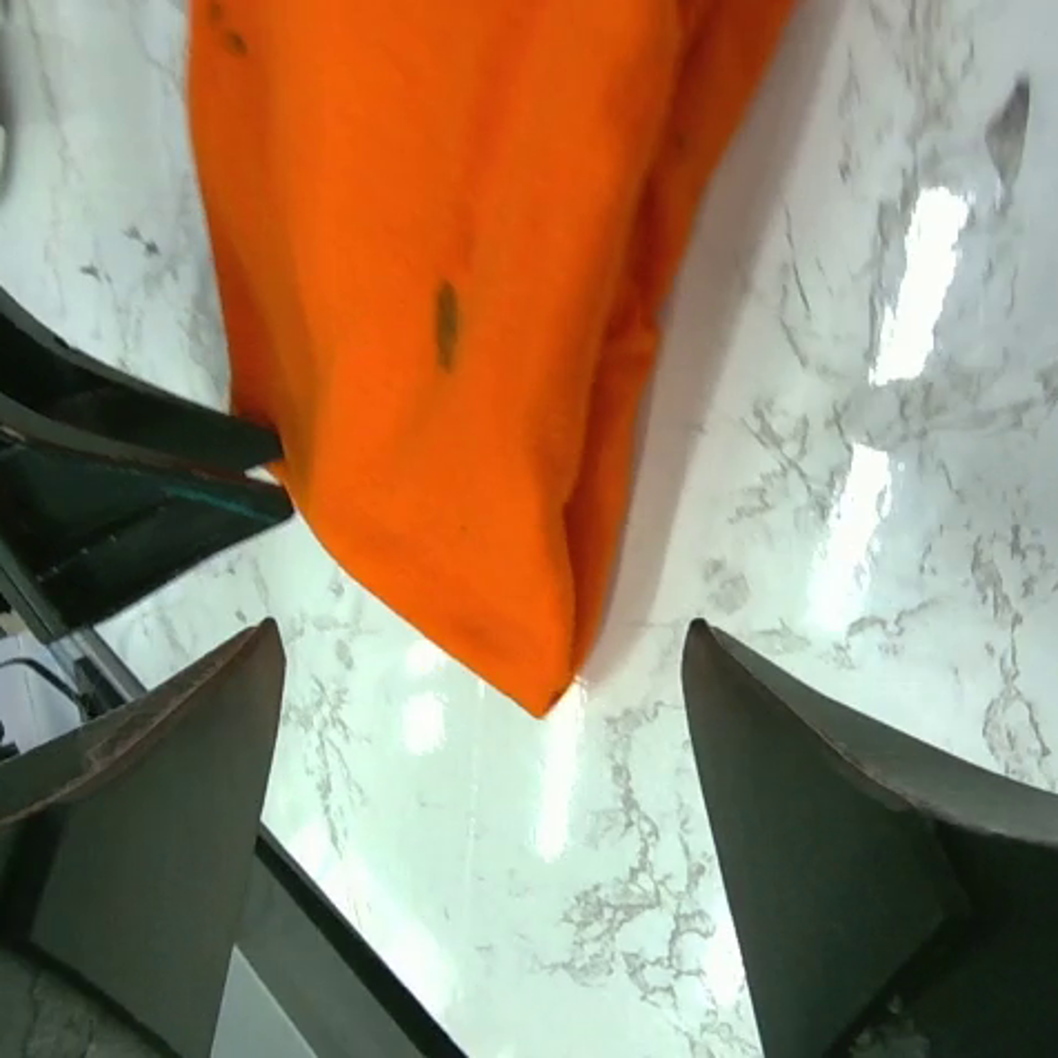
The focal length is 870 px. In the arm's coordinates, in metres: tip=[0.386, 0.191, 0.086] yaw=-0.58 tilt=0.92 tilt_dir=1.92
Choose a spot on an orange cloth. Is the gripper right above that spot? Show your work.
Orange cloth: pixel (454, 181)
Where the gripper would land: (728, 531)
Error right in the picture ≈ -0.057 m
Error up in the picture ≈ 0.075 m
Picture right, in the arm's axes = (cos(yaw), sin(yaw)) = (cos(-0.58), sin(-0.58)) = (0.836, -0.548)
Picture up, in the arm's axes = (-sin(yaw), cos(yaw)) = (0.548, 0.836)
Move = error right × picture right + error up × picture up = -0.057 × (0.836, -0.548) + 0.075 × (0.548, 0.836) = (-0.007, 0.094) m
New position = tip + move = (0.386, 0.191) + (-0.007, 0.094) = (0.379, 0.285) m
Distance to move = √((-0.007)² + 0.094²) = 0.094 m
Lined up (within 0.02 m)? 0.094 ≥ 0.02, so no
